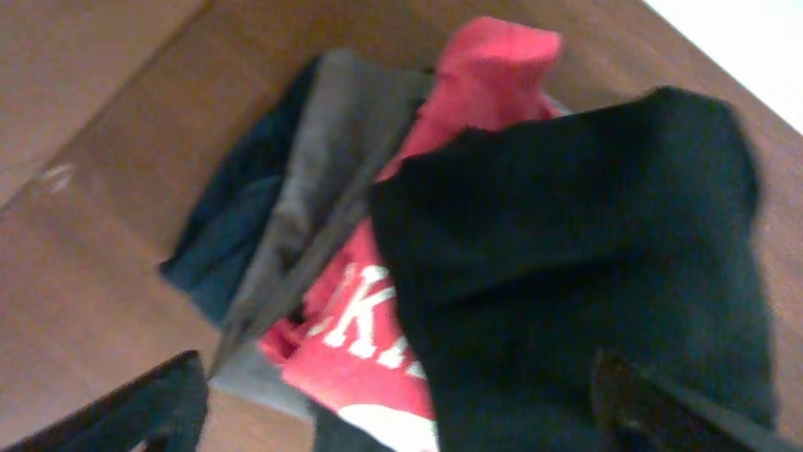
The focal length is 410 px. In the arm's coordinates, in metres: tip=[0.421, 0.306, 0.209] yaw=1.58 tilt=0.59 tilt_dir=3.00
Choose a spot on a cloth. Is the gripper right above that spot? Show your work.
Cloth: at (346, 359)
Where the gripper would land: (383, 331)
Gap right in the picture ≈ -0.015 m
Gap up in the picture ≈ -0.013 m
Picture right, in the arm's axes = (cos(yaw), sin(yaw)) = (cos(1.58), sin(1.58)) = (-0.009, 1.000)
Picture up, in the arm's axes = (-sin(yaw), cos(yaw)) = (-1.000, -0.009)
Move = gap right · picture right + gap up · picture up = -0.015 · (-0.009, 1.000) + (-0.013) · (-1.000, -0.009) = (0.013, -0.015) m
New position = tip + move = (0.421, 0.306) + (0.013, -0.015) = (0.434, 0.291) m
Distance to move = √(0.013² + (-0.015)²) = 0.01985 m
Lined up (within 0.02 m)? 0.01985 < 0.02, so yes
